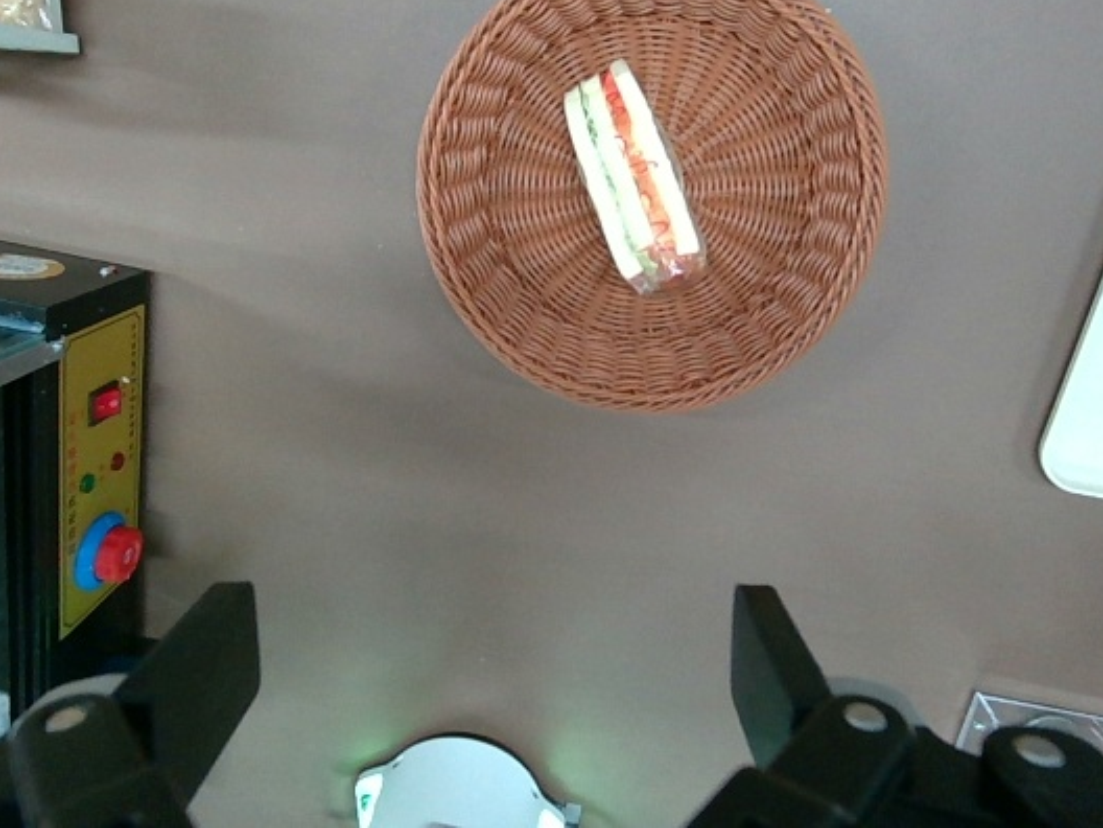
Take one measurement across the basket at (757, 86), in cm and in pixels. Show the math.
Physical size ≈ 29.1 cm
Edge pixels: (418, 176), (884, 176)
Size in the image = 884 - 418 = 466 px
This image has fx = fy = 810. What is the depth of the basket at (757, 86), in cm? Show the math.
Depth = focal length · physical size / size in the image = 810 · 29.1 / 466 = 50.6 cm
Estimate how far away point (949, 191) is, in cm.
55.0
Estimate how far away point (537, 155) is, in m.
0.55
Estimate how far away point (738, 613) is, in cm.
14.1
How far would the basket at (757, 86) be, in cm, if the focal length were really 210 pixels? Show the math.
Depth = focal length · physical size / size in the image = 210 · 29.1 / 466 = 13.1 cm
